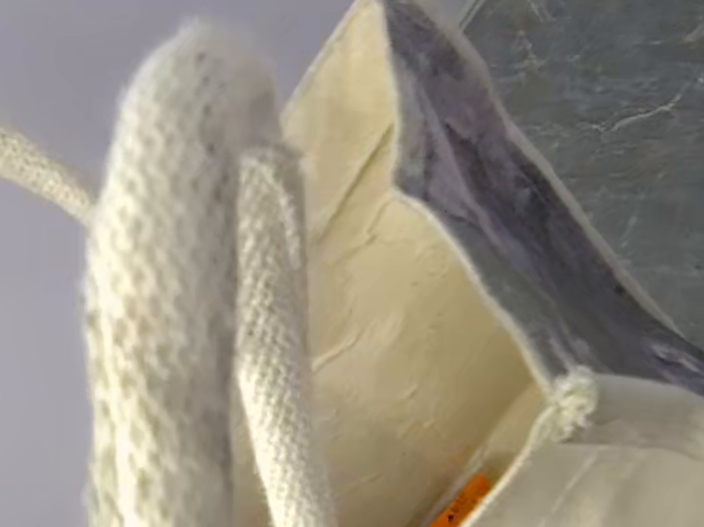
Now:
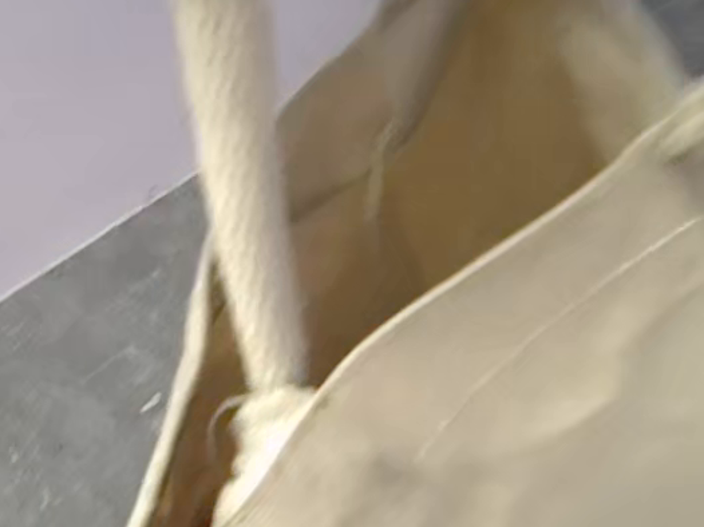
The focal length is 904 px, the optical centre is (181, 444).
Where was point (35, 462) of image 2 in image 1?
out of view
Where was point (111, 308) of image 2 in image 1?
hidden
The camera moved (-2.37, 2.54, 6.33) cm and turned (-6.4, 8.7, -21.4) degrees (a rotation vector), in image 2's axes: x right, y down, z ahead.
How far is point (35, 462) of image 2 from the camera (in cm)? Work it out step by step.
Match in image 1: out of view, so can't triangulate
Depth ≈ 55.5 cm
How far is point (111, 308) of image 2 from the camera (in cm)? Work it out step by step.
Match in image 1: hidden, so can't triangulate
Depth ≈ 60.8 cm
